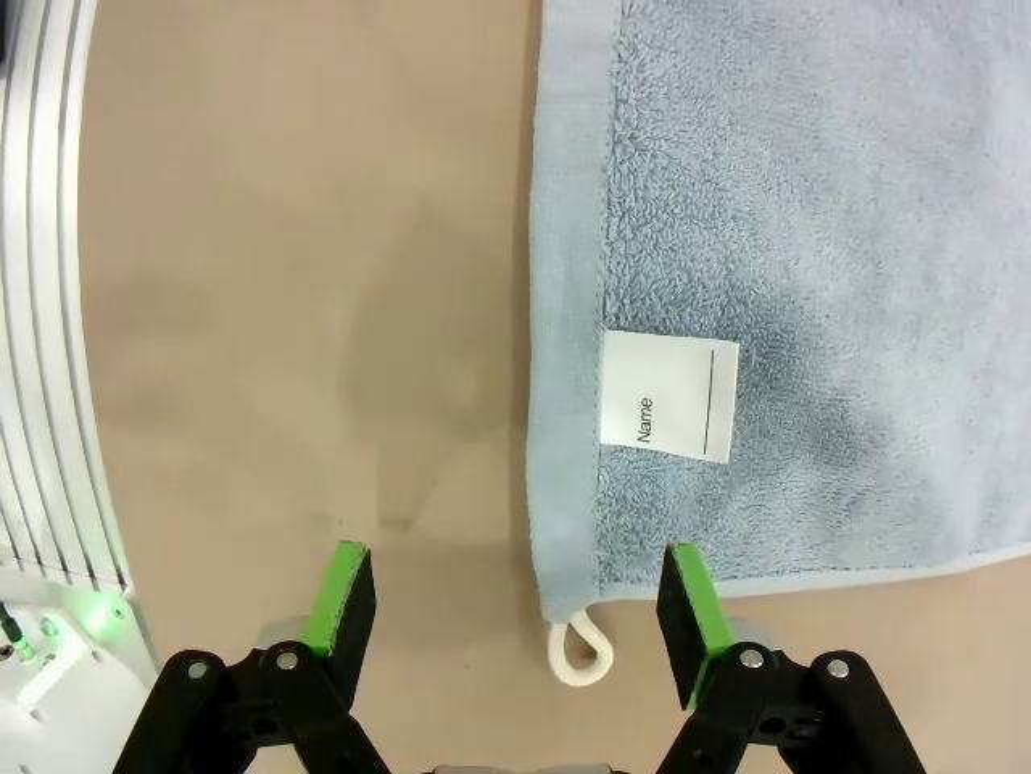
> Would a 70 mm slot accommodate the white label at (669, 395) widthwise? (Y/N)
Y
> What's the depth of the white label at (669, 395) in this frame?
Somewhere near 0.145 m.
